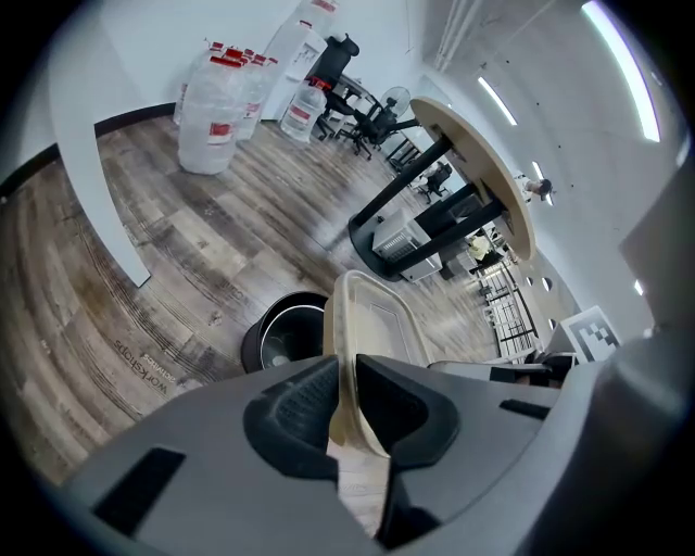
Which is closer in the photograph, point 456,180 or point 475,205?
point 475,205

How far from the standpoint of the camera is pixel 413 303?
4.007 ft

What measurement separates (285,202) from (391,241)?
674 millimetres

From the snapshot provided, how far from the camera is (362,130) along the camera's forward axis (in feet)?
7.108

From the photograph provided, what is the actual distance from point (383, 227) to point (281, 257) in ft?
2.543

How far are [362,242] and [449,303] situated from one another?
142.9cm

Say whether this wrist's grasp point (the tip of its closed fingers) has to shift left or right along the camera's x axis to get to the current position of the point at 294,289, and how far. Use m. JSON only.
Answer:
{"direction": "left", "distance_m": 0.223}

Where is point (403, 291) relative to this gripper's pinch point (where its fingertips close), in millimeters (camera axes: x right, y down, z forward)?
(403, 62, 1087)

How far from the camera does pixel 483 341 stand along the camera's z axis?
238.7 centimetres

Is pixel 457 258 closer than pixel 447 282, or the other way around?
pixel 457 258

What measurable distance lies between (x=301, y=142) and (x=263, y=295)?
1584mm

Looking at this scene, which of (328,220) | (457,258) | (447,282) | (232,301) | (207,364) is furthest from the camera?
(447,282)

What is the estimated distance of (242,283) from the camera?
0.530 meters

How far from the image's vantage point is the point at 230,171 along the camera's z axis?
27.07 inches

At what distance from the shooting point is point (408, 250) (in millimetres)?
1038

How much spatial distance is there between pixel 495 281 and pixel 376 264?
5.401 m

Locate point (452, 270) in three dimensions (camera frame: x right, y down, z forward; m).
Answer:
(1.369, -0.068, 1.980)

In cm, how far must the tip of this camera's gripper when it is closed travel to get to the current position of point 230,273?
58.9

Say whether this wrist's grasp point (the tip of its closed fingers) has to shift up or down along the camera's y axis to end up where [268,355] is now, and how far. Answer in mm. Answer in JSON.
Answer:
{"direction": "down", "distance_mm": 195}

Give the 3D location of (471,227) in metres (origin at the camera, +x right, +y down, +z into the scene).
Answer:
(0.636, -0.251, 0.723)

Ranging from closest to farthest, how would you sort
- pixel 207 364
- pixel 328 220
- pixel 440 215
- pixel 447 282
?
1. pixel 207 364
2. pixel 328 220
3. pixel 440 215
4. pixel 447 282

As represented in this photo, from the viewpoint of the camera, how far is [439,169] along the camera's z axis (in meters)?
4.278

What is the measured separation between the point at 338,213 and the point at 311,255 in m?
0.484

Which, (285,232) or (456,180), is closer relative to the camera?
(285,232)

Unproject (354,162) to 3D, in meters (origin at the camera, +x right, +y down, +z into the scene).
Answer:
(0.088, -1.546, 2.000)

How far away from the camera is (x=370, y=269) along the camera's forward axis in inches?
41.20

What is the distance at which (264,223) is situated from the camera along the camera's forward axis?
69.5cm
